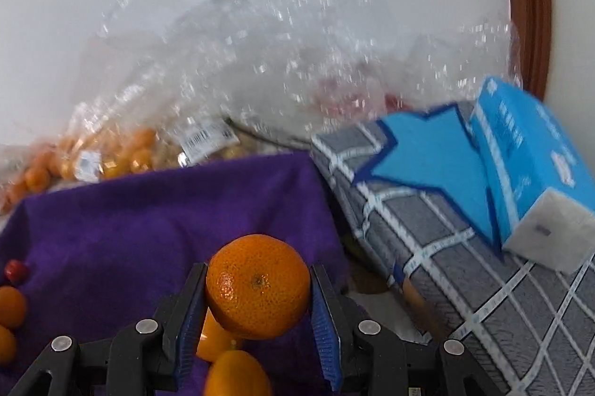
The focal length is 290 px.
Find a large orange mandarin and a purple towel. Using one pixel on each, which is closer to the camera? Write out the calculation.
Large orange mandarin: pixel (259, 278), depth ≈ 10.0 cm
Purple towel: pixel (104, 250), depth ≈ 22.6 cm
Depths: 10.0 < 22.6
Closer: large orange mandarin
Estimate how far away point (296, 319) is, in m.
0.10
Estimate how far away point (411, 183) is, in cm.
16.7
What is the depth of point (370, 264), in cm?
17.8
